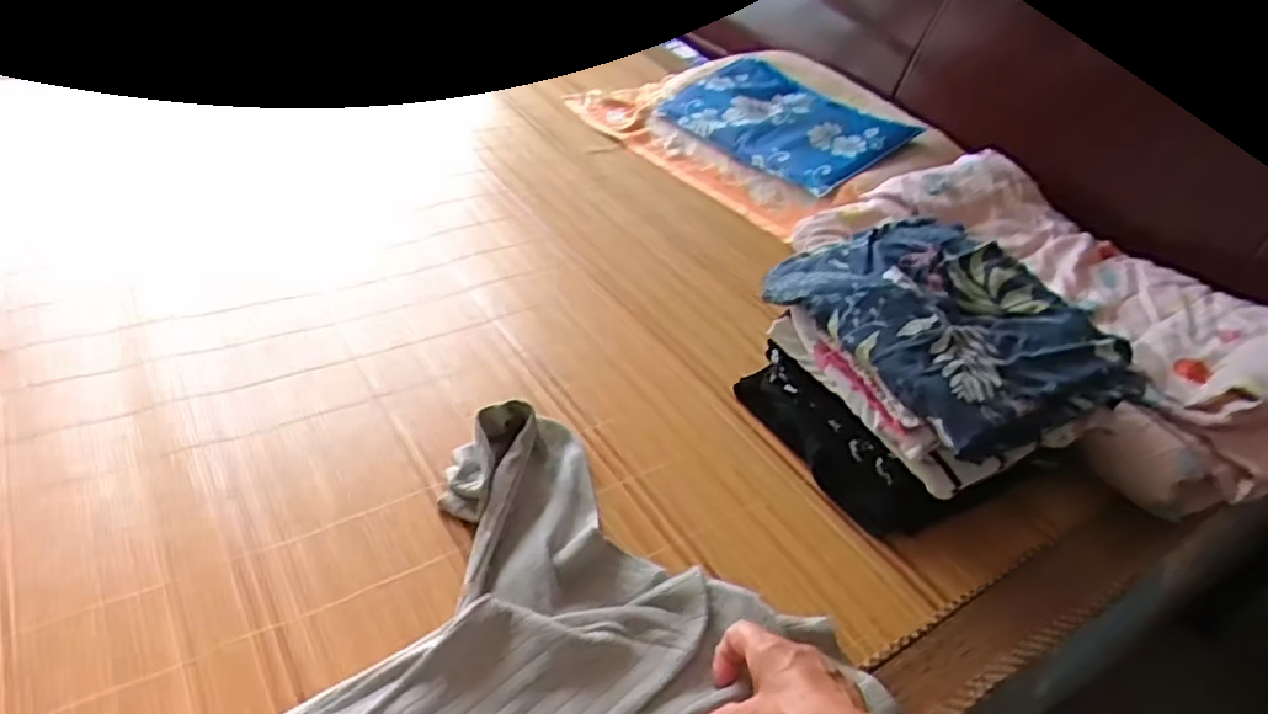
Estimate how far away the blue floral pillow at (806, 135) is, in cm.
120.0
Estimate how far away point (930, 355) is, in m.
0.651
